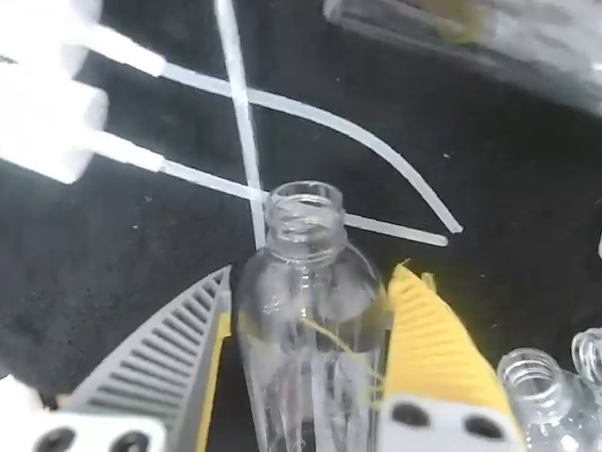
How far is point (241, 40) from where the picture was taken (millimeters)? Leave out the unit.
130
Depth to point (592, 150), please. Give it in millimeters. Leave out the unit.
148
Distance, point (389, 81) to point (241, 40) (millimeters)? Leave out the unit.
48
Report the depth value at point (102, 240). Give it in millimeters. Leave out the unit.
152
Find the depth of point (335, 182). Give it in millimeters. Leave out the unit.
148
Need depth of point (355, 136) from the camera. Give it in millimeters. Leave out the unit.
143
